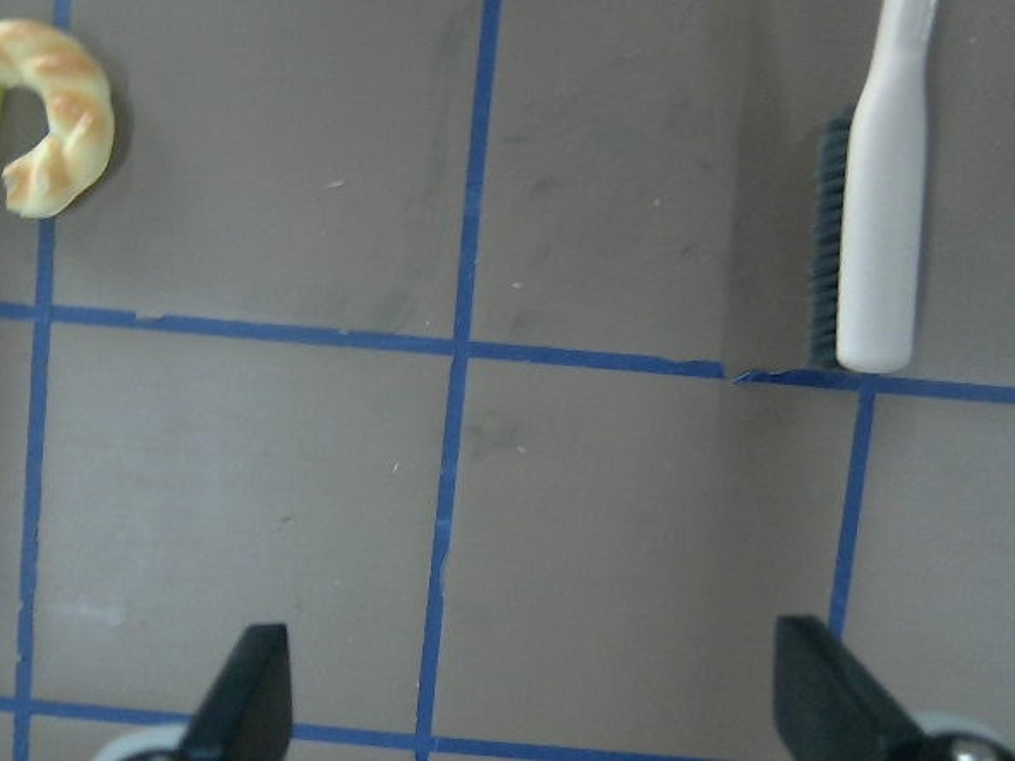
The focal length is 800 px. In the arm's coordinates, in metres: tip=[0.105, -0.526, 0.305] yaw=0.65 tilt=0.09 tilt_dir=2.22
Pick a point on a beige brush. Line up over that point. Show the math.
Beige brush: pixel (876, 229)
Spot straight below the gripper: (495, 443)
Error right in the picture ≈ 0.193 m
Error up in the picture ≈ 0.111 m
Picture right, in the arm's axes = (cos(yaw), sin(yaw)) = (cos(0.65), sin(0.65)) = (0.796, 0.605)
Picture up, in the arm's axes = (-sin(yaw), cos(yaw)) = (-0.605, 0.796)
Move = error right * picture right + error up * picture up = 0.193 * (0.796, 0.605) + 0.111 * (-0.605, 0.796) = (0.086, 0.205) m
New position = tip + move = (0.105, -0.526) + (0.086, 0.205) = (0.191, -0.321) m
Distance to move = sqrt(0.086^2 + 0.205^2) = 0.222 m
Already lined up (within 0.02 m)? 0.222 >= 0.02, so no
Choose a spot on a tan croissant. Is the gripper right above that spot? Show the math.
Tan croissant: pixel (54, 107)
Spot straight below the gripper: (495, 443)
Error right in the picture ≈ -0.237 m
Error up in the picture ≈ 0.193 m
Picture right, in the arm's axes = (cos(yaw), sin(yaw)) = (cos(0.65), sin(0.65)) = (0.796, 0.605)
Picture up, in the arm's axes = (-sin(yaw), cos(yaw)) = (-0.605, 0.796)
Move = error right * picture right + error up * picture up = -0.237 * (0.796, 0.605) + 0.193 * (-0.605, 0.796) = (-0.305, 0.010) m
New position = tip + move = (0.105, -0.526) + (-0.305, 0.010) = (-0.200, -0.516) m
Distance to move = sqrt((-0.305)^2 + 0.010^2) = 0.305 m
Lined up (within 0.02 m)? 0.305 >= 0.02, so no
